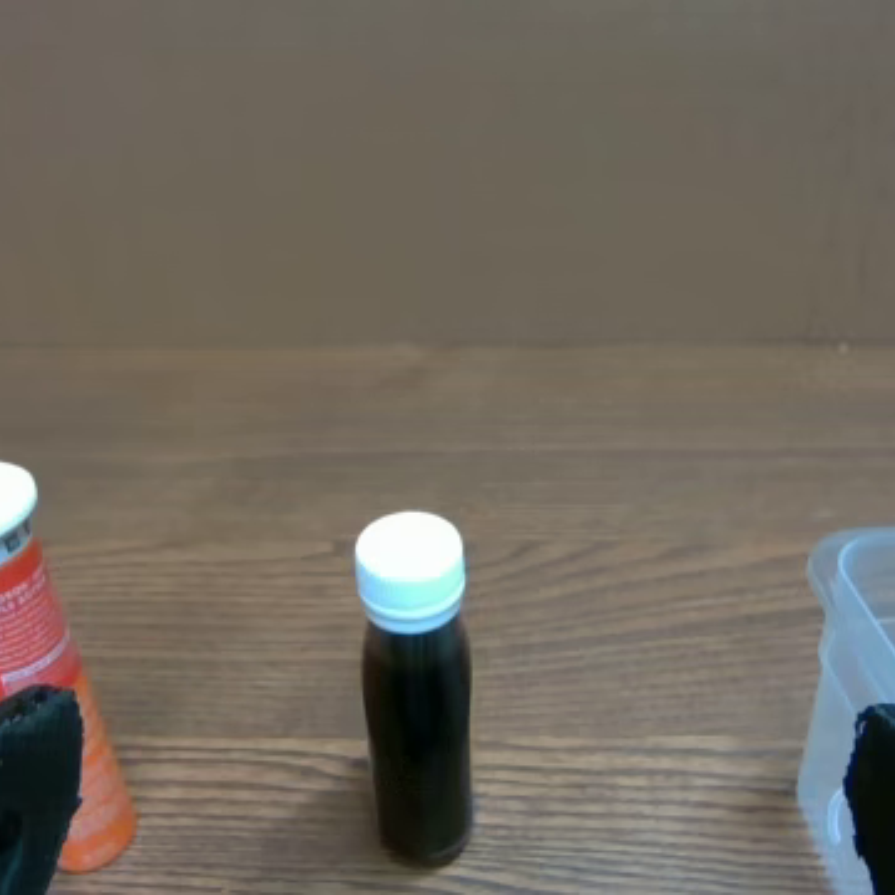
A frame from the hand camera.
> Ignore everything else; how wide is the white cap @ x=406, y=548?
Roughly 2.8 centimeters
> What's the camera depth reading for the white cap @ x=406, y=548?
Roughly 21.7 centimeters
